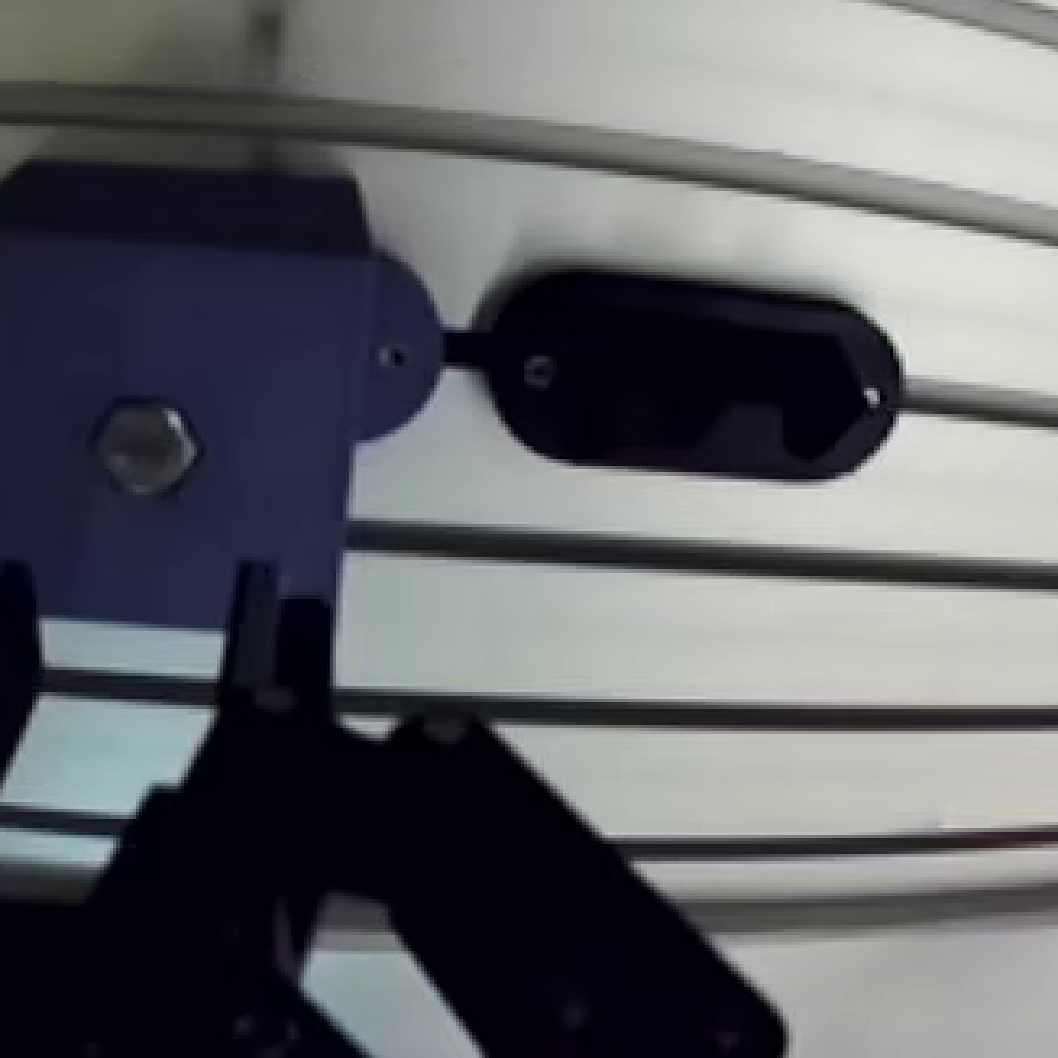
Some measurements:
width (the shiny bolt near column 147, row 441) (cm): 1.8
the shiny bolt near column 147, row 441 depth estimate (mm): 215
